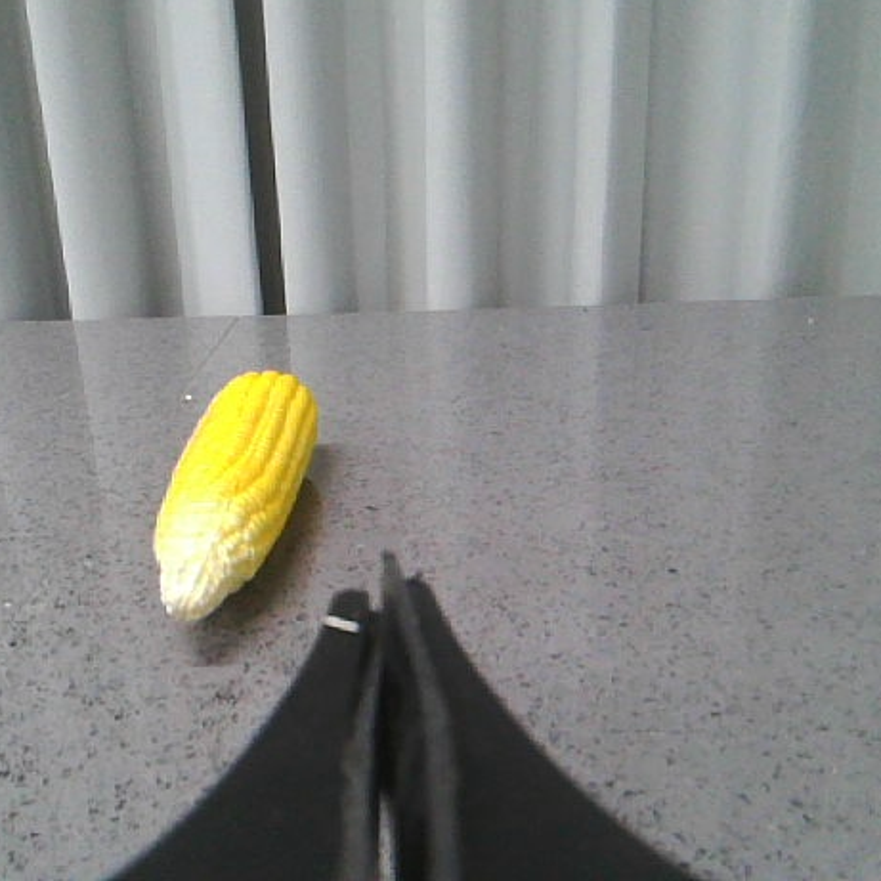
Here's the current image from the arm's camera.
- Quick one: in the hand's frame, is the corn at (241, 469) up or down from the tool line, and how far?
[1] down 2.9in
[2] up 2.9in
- [1] down 2.9in
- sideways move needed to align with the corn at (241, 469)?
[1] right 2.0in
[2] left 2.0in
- [2] left 2.0in
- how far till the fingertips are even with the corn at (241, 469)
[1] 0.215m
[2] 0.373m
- [1] 0.215m
